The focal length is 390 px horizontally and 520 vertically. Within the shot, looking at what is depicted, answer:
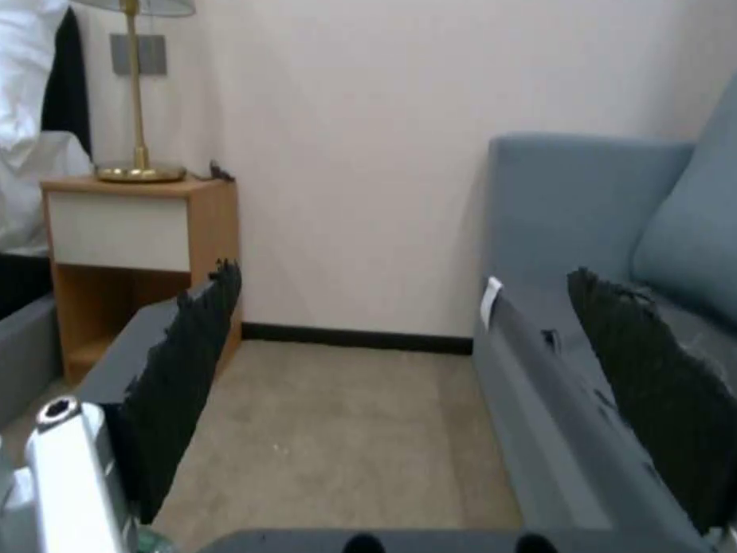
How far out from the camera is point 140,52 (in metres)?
1.262

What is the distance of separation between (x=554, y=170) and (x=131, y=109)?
133.7 cm

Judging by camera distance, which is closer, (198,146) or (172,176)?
(172,176)

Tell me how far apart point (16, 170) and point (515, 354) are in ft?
4.207

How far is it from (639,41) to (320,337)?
48.15 inches

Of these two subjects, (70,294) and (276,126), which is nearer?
(70,294)

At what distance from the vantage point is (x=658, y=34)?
114.5 centimetres

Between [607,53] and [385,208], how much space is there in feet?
2.483

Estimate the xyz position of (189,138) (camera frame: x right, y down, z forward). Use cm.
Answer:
(-60.0, -34.8, 129.9)

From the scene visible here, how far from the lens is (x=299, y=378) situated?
3.969 feet

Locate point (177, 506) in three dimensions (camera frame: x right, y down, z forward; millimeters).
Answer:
(-386, 349, 781)

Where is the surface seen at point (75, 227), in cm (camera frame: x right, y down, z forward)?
(-76.8, -9.6, 101.3)

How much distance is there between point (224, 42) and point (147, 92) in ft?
0.958

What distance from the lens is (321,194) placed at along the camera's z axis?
130.6 cm

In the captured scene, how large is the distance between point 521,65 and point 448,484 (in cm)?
94.5

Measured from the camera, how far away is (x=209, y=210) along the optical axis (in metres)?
1.105

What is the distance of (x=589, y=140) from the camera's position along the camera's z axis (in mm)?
1073

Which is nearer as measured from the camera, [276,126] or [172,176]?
[172,176]

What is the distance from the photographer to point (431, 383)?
3.999 feet

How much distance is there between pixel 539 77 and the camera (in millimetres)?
1195

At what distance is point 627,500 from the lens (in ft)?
1.409
